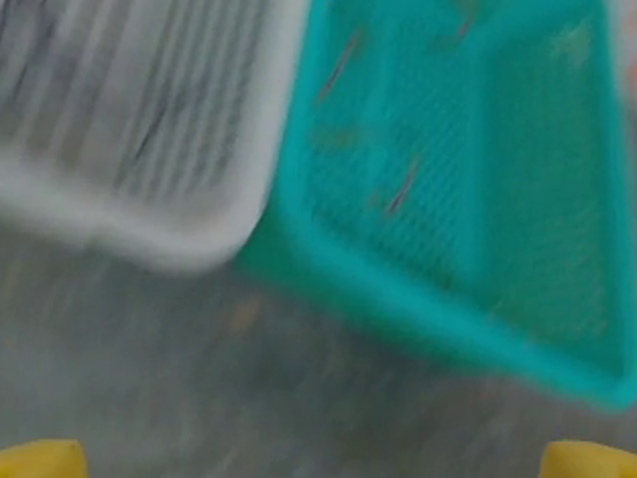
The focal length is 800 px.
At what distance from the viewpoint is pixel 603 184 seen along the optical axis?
0.518 m

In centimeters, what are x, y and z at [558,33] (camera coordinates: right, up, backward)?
(18.1, 15.6, -59.9)

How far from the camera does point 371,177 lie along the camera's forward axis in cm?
51.7

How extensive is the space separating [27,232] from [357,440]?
0.210 meters

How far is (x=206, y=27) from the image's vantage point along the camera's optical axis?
393mm

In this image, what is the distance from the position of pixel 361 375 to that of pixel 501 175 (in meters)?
0.195

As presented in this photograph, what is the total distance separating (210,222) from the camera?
0.300 m

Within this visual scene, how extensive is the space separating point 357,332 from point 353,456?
0.070 m

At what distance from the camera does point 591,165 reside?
0.531 meters

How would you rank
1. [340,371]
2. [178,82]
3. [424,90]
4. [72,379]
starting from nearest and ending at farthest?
1. [72,379]
2. [178,82]
3. [340,371]
4. [424,90]

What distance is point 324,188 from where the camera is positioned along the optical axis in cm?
48.5

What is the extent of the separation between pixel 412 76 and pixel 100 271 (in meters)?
0.295

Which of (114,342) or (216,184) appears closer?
(216,184)

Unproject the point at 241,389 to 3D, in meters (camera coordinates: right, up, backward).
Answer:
(-0.039, -0.076, -0.410)

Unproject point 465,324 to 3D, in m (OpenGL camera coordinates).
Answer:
(0.067, -0.039, -0.374)

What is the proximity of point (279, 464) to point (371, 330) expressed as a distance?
103 mm

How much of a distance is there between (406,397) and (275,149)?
0.698 feet

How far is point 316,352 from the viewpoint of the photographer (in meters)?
0.449

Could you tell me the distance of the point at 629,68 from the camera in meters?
0.783

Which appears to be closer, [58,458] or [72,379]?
[58,458]

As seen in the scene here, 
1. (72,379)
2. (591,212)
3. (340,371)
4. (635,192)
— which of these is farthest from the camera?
(635,192)

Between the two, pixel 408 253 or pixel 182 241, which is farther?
pixel 408 253

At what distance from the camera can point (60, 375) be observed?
1.156 feet
